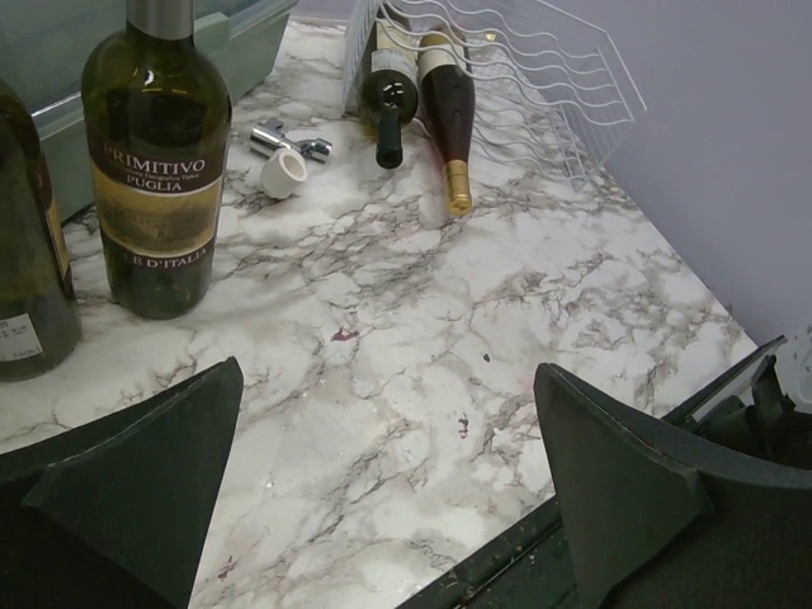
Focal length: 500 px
Operator: At a constant speed, which of the green wine bottle at (156,100) or the white cap at (283,176) would the camera reach sooner if heading straight for it?
Robot: The green wine bottle
Operator: If a crop mistakenly cut the white cap at (283,176) out of the photo, which half was removed, right or left?
Robot: Left
Operator: Suppose we store range-from-camera for the green wine bottle at (156,100) and the white cap at (283,176). Which gets the minimum of the two ranges, the white cap at (283,176) or the green wine bottle at (156,100)?
Robot: The green wine bottle
